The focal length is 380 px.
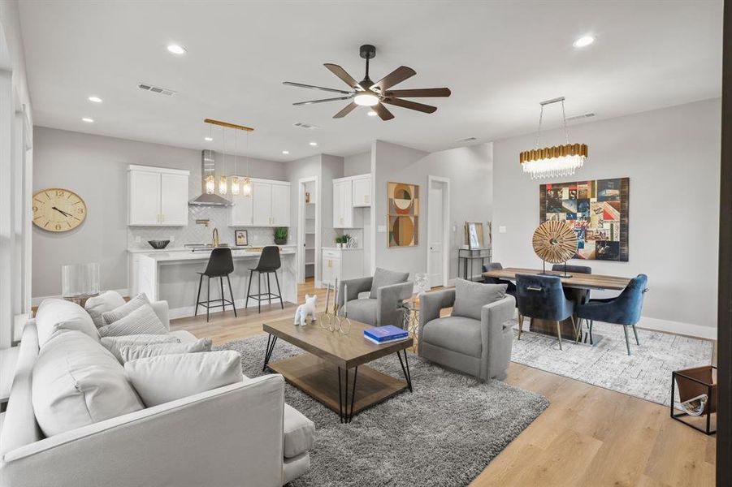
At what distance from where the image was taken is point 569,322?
4.37m

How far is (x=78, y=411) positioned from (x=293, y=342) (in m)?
1.65

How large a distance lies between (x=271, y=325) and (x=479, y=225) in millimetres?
6674

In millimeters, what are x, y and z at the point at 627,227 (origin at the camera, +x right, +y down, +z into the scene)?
(3474, -210, 5055)

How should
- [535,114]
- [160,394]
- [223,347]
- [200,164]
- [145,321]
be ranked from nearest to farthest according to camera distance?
[160,394] → [145,321] → [223,347] → [535,114] → [200,164]

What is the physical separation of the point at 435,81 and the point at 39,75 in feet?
13.3

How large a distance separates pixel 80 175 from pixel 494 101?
6.44 metres

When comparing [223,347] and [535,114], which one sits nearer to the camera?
[223,347]

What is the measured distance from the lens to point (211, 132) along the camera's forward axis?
6160 mm

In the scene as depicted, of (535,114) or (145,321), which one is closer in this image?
(145,321)

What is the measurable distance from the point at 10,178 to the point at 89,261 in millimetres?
4580

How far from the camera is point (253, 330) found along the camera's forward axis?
4586 mm

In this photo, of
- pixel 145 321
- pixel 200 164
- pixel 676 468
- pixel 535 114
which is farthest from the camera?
pixel 200 164

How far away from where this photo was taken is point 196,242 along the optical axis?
7520mm

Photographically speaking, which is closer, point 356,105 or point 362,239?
point 356,105

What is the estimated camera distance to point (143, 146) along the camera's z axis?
22.4 feet

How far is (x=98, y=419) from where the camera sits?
1.29 metres

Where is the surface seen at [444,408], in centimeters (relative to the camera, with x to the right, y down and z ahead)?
(55, 116, 267)

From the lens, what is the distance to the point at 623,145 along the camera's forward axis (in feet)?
16.7

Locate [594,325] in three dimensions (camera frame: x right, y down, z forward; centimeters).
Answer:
(301, 108, 502)

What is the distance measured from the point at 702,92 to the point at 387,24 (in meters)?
3.85

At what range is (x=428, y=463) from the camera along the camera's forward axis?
2.08m

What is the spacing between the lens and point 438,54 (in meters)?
3.35
